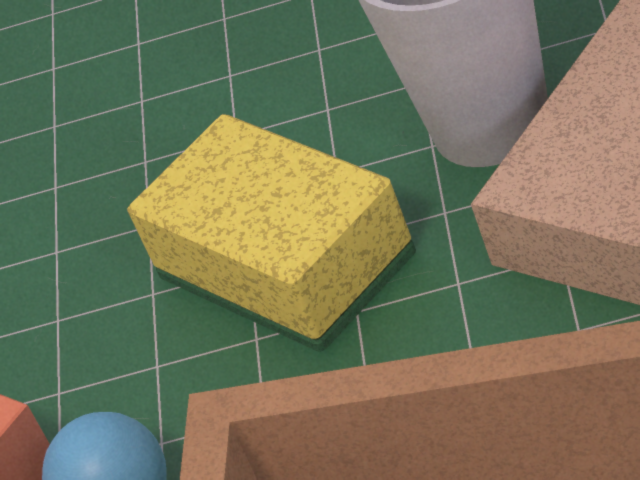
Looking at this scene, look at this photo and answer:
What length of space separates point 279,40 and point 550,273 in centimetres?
20.1

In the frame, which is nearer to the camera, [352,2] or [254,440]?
[254,440]

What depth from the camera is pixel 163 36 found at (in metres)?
1.049

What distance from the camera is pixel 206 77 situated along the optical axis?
1.020 meters

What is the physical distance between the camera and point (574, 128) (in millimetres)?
884

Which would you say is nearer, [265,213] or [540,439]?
[540,439]

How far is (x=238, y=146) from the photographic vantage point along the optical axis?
0.921 metres

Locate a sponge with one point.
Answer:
(273,230)

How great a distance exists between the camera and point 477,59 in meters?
0.889

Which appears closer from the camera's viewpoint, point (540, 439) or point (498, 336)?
point (540, 439)

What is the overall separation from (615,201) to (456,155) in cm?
9.8

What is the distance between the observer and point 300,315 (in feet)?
2.876

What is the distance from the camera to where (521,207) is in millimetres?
863

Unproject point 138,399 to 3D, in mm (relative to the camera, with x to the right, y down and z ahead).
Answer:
(-66, 58, 900)

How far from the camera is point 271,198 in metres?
0.896

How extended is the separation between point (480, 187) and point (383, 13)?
87 mm

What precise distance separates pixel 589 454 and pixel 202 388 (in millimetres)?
276

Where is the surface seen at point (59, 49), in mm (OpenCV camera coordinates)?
(-113, -82, 1063)
